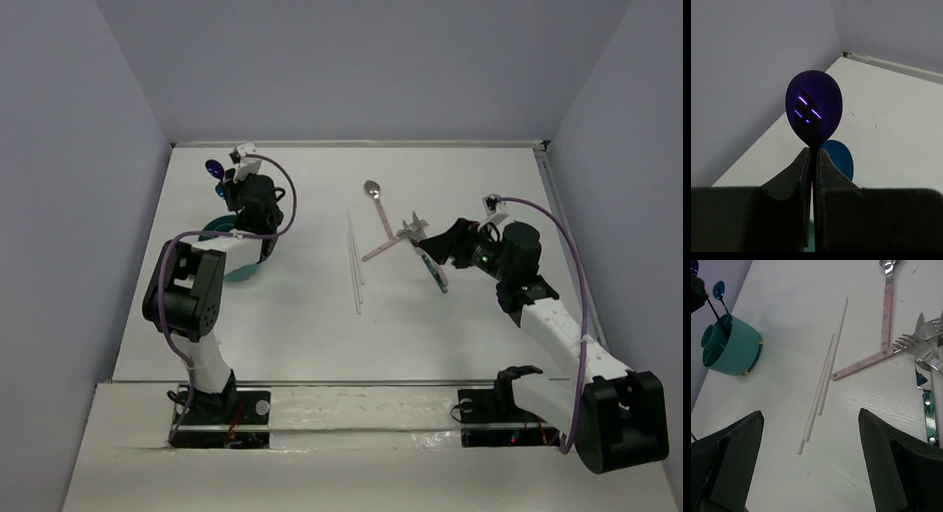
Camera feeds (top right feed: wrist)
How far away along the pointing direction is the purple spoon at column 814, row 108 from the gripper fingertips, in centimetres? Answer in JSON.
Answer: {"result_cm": 1.0}
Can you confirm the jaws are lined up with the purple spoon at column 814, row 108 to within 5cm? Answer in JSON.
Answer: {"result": true}
